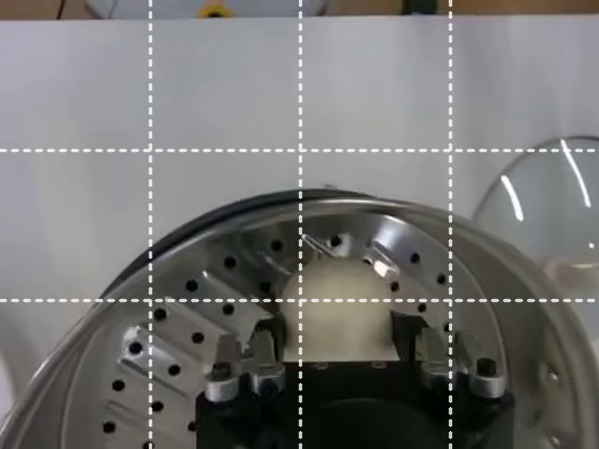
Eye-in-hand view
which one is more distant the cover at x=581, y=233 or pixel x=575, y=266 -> The cover at x=581, y=233
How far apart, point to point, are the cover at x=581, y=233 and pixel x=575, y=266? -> 0.086 meters
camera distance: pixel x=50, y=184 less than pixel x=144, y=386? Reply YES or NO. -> NO
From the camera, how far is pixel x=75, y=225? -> 0.354 meters
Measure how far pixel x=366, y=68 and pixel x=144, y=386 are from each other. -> 0.327 meters
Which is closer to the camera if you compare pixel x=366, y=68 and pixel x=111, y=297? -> Pixel x=111, y=297
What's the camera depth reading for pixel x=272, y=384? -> 0.147 meters
